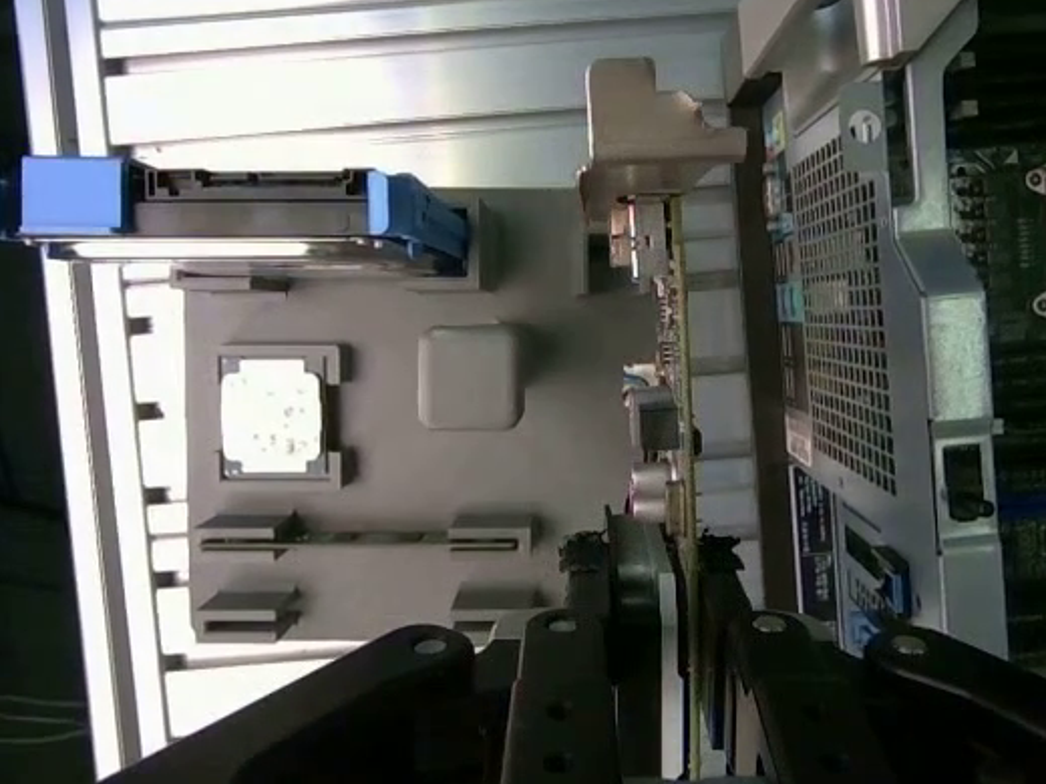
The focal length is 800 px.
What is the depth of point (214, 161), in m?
0.36
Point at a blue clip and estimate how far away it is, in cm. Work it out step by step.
Location: (73, 193)
Edge pixels: (23, 197), (127, 197)
Span in pixels = 127 - 23 = 104 px
Actual span ≈ 2.7 cm
Distance = focal length · actual span / span in pixels = 800 · 2.7 / 104 = 20.8 cm
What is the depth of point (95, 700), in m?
0.37
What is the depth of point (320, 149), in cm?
36.4
